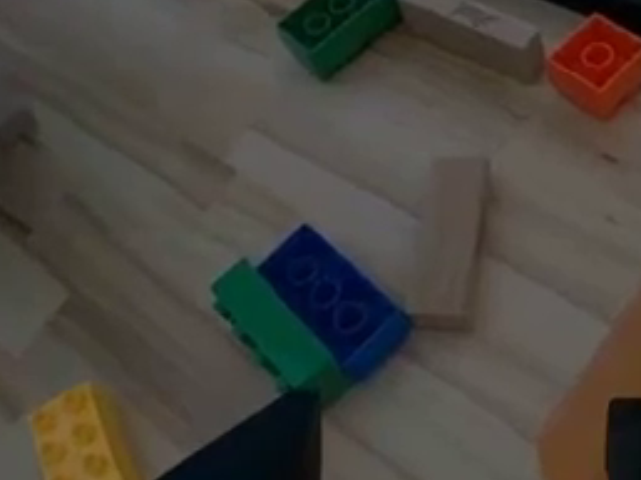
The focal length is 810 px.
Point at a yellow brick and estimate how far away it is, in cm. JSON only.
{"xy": [78, 431], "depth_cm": 34.0}
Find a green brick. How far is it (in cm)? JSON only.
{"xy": [344, 18], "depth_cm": 40.4}
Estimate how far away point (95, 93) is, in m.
0.456
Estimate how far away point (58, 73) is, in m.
0.472
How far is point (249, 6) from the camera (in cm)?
45.3
